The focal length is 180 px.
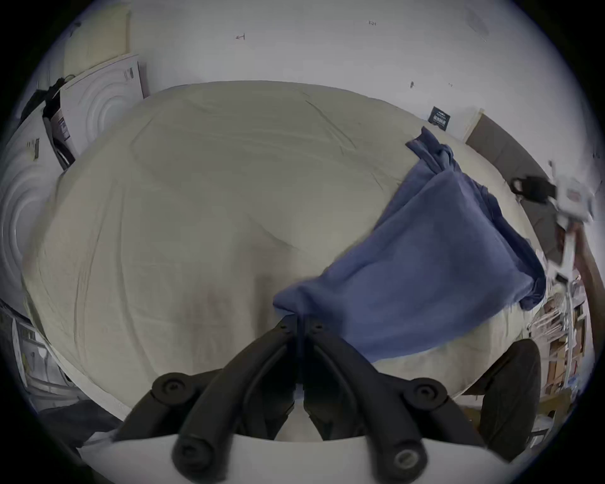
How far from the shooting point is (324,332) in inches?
3.36

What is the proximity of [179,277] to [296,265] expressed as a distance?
0.097m

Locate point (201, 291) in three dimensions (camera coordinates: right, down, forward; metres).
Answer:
(-0.077, 0.037, 0.118)

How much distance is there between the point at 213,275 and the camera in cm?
12.6

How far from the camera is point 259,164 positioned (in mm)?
201

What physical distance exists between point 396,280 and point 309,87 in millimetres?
827

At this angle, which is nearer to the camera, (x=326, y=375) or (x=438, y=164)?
(x=326, y=375)

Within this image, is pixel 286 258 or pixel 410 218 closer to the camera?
pixel 286 258

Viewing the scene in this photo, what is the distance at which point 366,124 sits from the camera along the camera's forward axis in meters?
0.353

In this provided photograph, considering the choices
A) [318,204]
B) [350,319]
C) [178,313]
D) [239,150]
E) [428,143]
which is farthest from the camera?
[428,143]

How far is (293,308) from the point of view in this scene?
0.122m

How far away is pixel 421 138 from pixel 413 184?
244mm

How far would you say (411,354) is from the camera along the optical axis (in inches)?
5.35

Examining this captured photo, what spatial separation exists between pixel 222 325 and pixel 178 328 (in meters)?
0.036

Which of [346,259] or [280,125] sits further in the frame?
[280,125]

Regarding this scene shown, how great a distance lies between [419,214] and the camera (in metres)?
0.198

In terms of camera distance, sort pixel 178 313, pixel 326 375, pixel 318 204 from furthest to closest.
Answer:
pixel 318 204, pixel 178 313, pixel 326 375

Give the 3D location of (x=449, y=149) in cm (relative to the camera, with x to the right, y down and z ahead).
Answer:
(36.7, -23.5, 30.8)

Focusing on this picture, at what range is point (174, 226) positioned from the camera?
0.464 feet

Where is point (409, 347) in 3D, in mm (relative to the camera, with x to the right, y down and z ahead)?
(103, 102, 134)

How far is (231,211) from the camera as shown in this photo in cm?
15.9

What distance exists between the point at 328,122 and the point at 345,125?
37 mm

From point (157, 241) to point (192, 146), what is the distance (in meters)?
0.166
